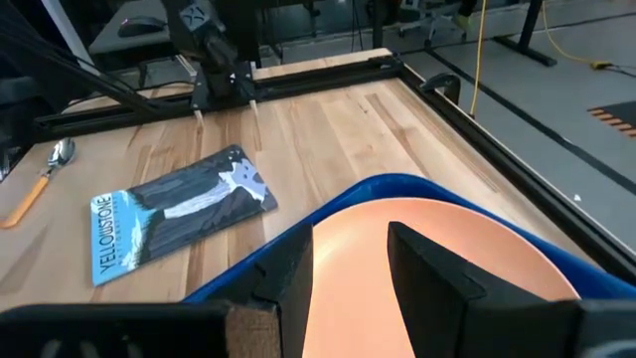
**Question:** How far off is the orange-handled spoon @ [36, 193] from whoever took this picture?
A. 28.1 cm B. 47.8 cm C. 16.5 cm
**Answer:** B

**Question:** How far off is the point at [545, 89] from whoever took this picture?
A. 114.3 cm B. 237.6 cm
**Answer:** B

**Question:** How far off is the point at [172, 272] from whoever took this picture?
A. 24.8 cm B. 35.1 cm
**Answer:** B

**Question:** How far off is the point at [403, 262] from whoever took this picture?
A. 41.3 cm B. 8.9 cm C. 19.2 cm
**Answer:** B

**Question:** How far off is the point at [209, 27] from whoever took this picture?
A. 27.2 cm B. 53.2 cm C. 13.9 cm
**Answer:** B

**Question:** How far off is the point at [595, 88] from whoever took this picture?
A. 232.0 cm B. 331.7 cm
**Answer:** A

